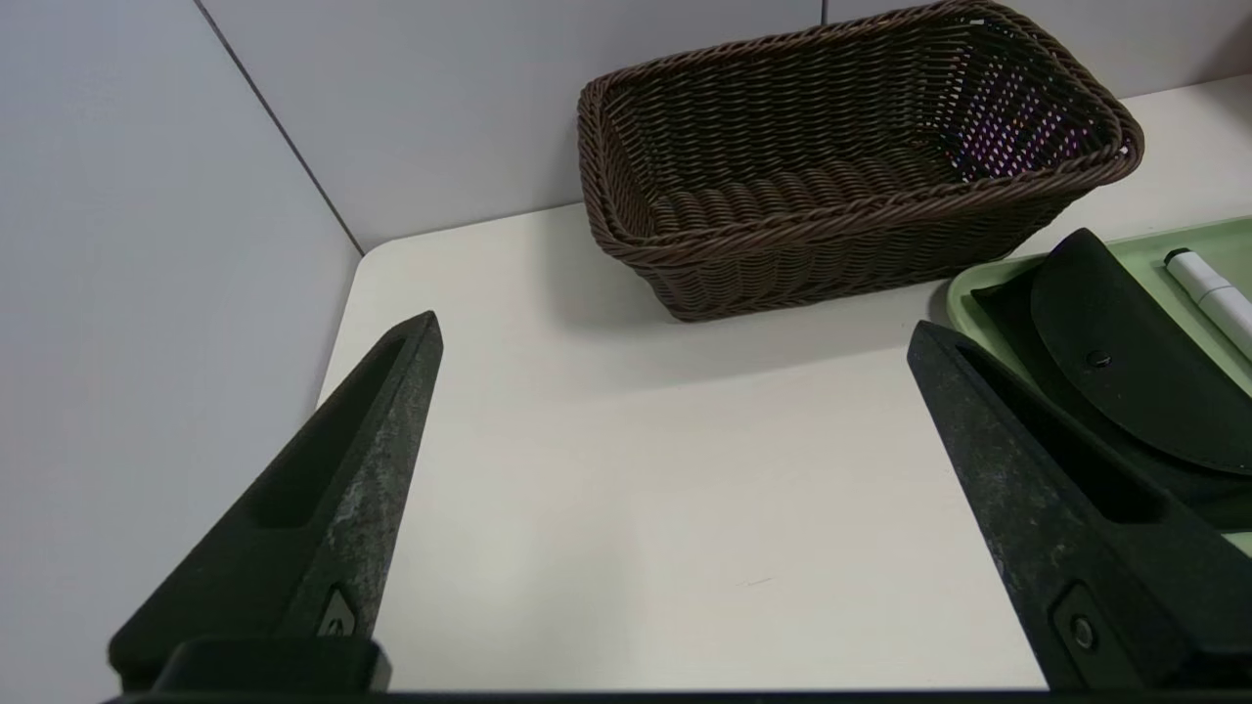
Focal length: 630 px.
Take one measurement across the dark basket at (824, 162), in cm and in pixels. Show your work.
Physical size ~ 29.5 cm
Edge pixels: (586, 209), (1119, 104)
Size in pixels = sqrt((1119 - 586)**2 + (209 - 104)**2) = 543 px
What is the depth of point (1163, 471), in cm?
28.4
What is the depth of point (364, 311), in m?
0.502
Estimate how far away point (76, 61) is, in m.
0.310
